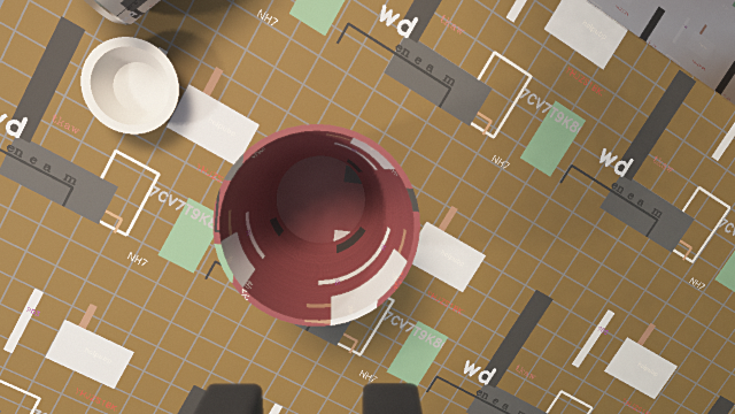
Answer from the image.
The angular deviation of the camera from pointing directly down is 11 degrees.
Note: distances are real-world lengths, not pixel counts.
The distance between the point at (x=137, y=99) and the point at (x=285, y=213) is 10.8 centimetres.
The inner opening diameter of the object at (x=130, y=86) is 4.3 centimetres.
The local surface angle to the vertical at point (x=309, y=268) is 12 degrees.
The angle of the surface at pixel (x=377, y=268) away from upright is 10 degrees.
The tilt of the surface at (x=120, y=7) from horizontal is 70 degrees.
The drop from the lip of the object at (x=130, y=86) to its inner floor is 1.2 centimetres.
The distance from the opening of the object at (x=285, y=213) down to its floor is 8.2 centimetres.
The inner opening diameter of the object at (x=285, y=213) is 8.7 centimetres.
